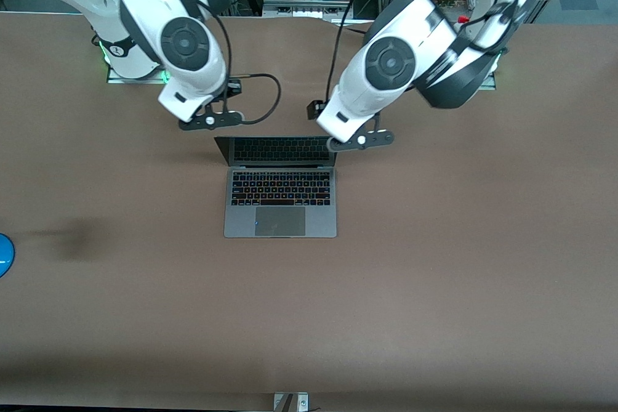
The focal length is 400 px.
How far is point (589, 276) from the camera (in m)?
1.062
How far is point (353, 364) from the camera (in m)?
0.991
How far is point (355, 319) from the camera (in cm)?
102.6
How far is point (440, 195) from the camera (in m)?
1.131
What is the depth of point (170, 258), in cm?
107.4
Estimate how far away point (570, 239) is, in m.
1.092
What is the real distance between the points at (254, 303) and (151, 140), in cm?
57.4
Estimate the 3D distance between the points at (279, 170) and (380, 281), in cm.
41.5
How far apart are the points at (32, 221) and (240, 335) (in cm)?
66.1
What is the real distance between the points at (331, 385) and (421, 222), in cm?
49.2
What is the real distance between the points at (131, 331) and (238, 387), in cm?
30.4
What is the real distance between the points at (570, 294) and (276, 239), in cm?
78.3
